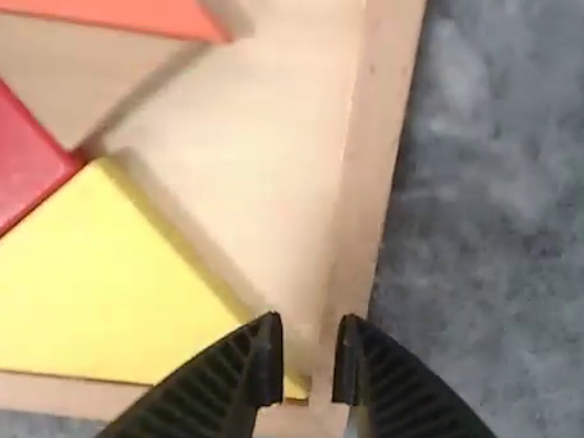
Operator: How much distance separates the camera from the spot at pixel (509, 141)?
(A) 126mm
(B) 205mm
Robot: A
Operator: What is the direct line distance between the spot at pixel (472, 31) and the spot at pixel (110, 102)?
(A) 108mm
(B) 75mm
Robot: B
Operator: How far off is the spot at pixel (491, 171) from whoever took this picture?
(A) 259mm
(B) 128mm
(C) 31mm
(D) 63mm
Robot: B
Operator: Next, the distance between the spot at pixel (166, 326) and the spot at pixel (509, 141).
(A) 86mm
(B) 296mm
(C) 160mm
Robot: A
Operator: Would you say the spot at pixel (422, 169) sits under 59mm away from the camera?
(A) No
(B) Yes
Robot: A
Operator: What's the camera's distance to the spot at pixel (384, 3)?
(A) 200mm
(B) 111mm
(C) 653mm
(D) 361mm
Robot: B
